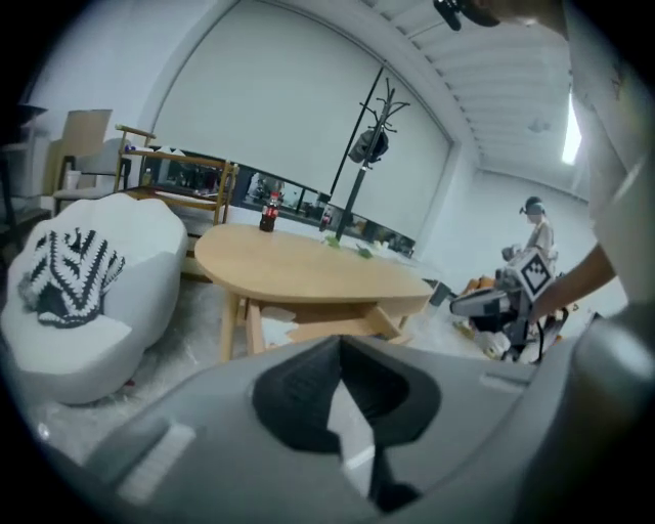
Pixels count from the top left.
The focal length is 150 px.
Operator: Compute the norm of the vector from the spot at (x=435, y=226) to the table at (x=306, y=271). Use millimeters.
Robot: 2422 mm.
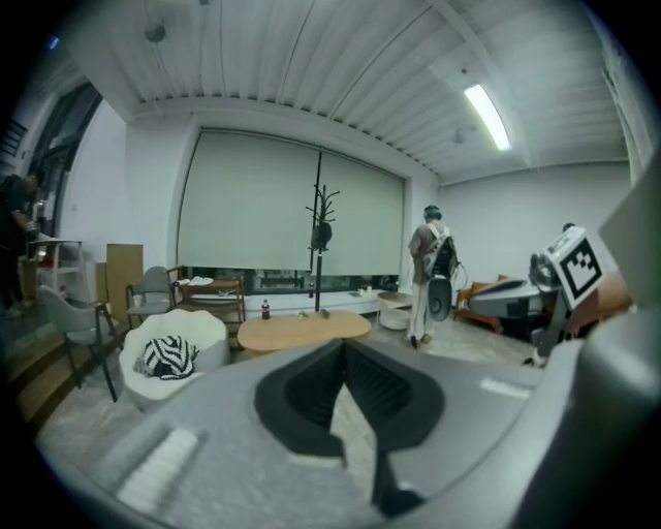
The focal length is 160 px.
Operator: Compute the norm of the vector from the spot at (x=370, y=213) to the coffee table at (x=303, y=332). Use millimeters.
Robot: 1997 mm.
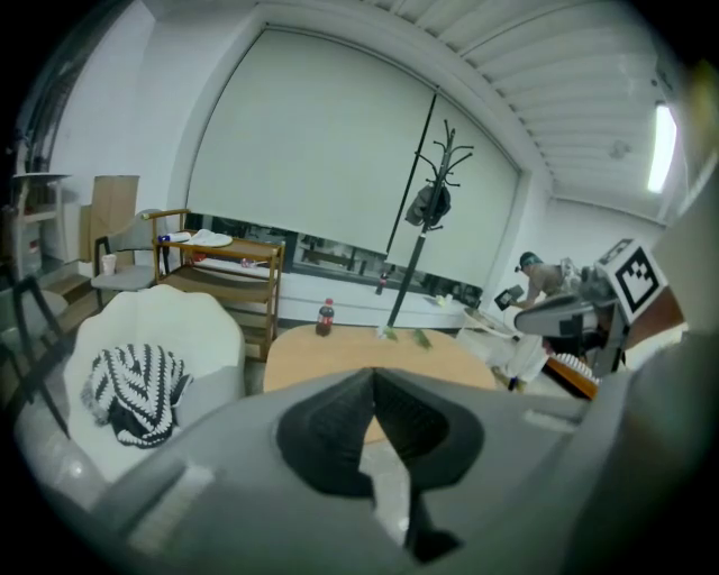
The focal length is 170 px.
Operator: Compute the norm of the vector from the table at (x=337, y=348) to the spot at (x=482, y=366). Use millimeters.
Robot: 713 mm.
